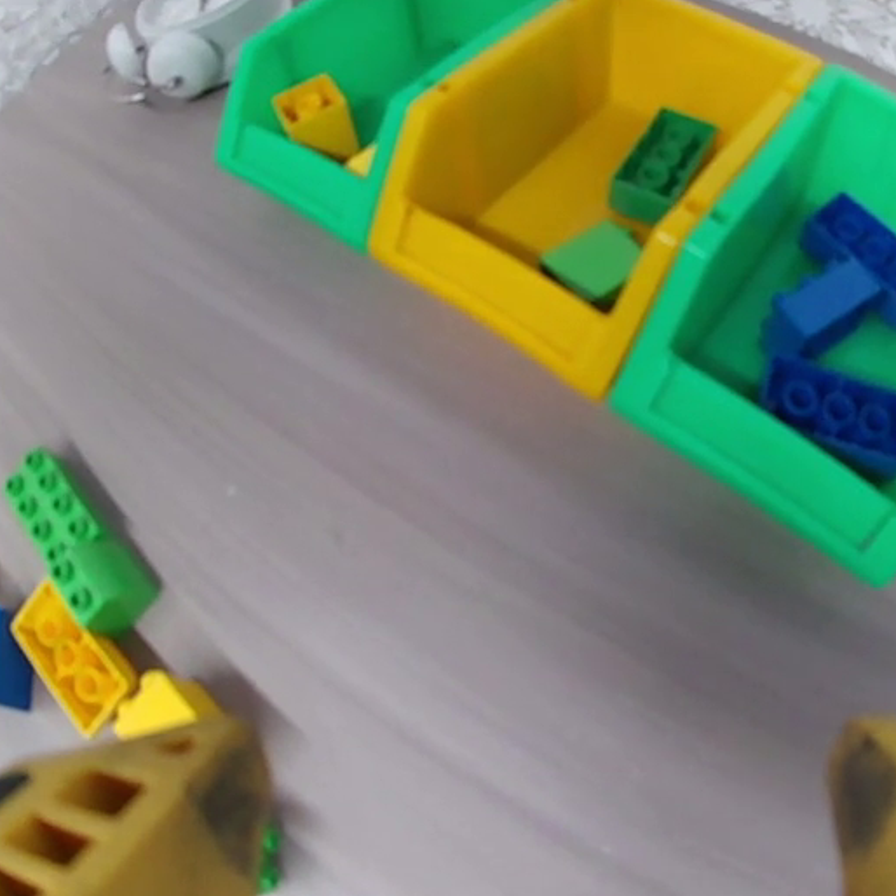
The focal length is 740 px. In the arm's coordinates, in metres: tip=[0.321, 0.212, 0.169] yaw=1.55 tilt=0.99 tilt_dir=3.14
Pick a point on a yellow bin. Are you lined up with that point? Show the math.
Yellow bin: pixel (457, 243)
Going straight down, the gripper lands at: (582, 775)
Error right in the image ≈ -0.045 m
Error up in the image ≈ 0.189 m
Image right, in the arm's axes = (cos(yaw), sin(yaw)) = (cos(1.55), sin(1.55)) = (0.021, 1.000)
Image up, in the arm's axes = (-sin(yaw), cos(yaw)) = (-1.000, 0.021)
Move = error right × image right + error up × image up = -0.045 × (0.021, 1.000) + 0.189 × (-1.000, 0.021) = (-0.190, -0.041) m
Target = tip + move = (0.321, 0.212) + (-0.190, -0.041) = (0.131, 0.171) m
Distance to move = √((-0.190)² + (-0.041)²) = 0.194 m
Lined up (within 0.02 m)? 0.194 ≥ 0.02, so no
